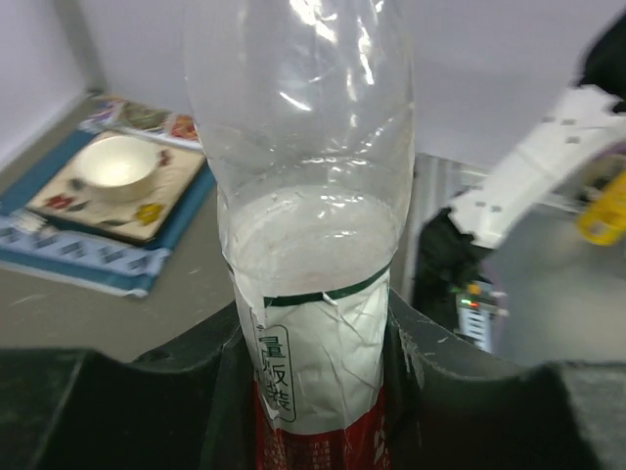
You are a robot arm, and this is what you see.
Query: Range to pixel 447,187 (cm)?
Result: roughly 73.5 centimeters
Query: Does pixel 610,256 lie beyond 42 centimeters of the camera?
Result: yes
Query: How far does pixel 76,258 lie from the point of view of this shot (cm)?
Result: roughly 55.5 centimeters
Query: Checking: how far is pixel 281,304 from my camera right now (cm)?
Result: roughly 7.8 centimeters
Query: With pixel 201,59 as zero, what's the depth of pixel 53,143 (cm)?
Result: roughly 62.2 centimeters
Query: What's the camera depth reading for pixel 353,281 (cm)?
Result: roughly 7.9 centimeters
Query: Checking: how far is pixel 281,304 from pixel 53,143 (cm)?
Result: roughly 81.5 centimeters
